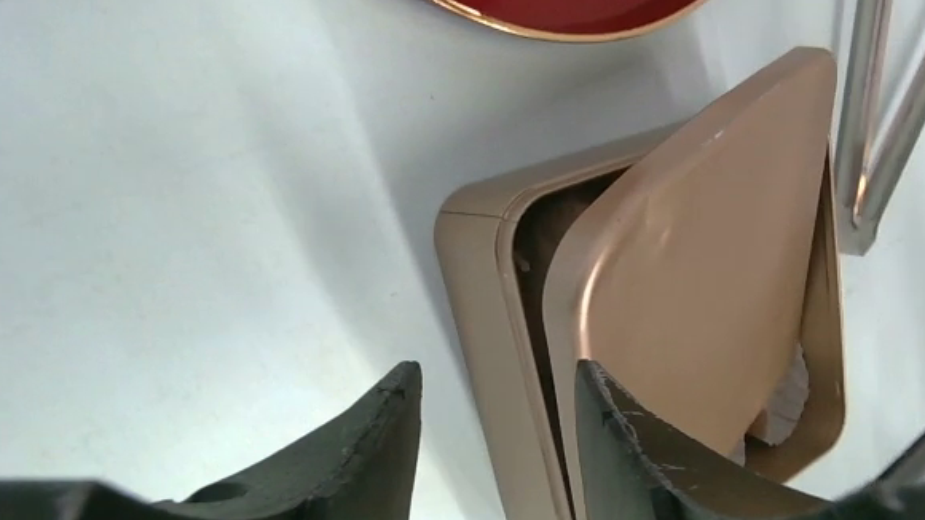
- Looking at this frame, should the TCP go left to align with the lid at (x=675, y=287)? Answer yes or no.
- no
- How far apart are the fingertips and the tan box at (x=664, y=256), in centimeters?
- 7.6cm
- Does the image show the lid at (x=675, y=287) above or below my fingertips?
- above
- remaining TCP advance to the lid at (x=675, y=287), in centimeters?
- 5.3cm
